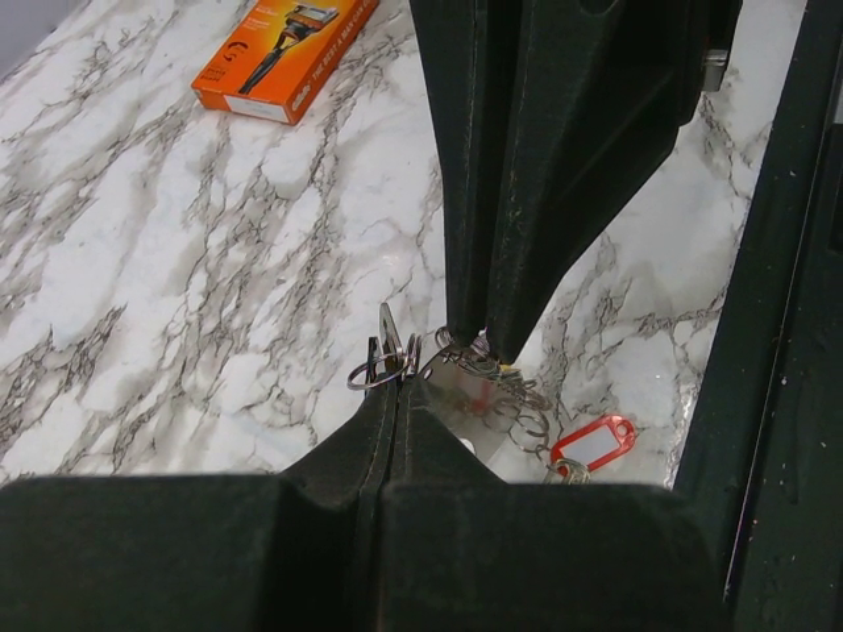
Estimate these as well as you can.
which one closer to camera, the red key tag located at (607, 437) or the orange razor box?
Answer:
red key tag
